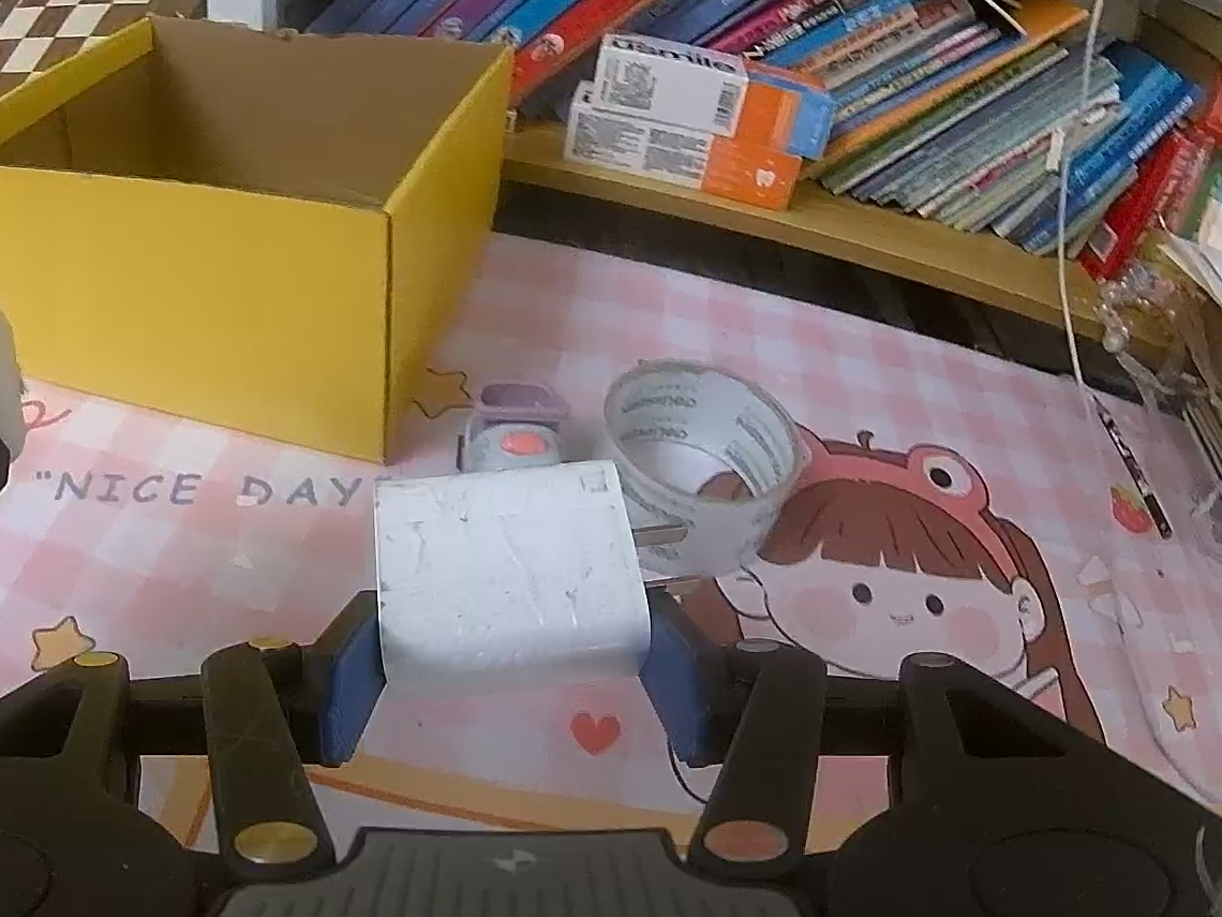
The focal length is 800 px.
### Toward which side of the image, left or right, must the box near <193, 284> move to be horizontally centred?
right

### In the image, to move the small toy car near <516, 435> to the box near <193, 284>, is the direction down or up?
up

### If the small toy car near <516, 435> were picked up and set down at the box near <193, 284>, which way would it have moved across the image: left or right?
left

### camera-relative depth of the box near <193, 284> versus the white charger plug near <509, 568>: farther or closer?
farther

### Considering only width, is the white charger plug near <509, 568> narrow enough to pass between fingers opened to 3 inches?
Yes.

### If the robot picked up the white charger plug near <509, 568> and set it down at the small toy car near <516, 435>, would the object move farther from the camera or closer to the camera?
farther

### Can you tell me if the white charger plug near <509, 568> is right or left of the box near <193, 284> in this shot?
right

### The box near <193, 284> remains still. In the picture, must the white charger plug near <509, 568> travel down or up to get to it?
up

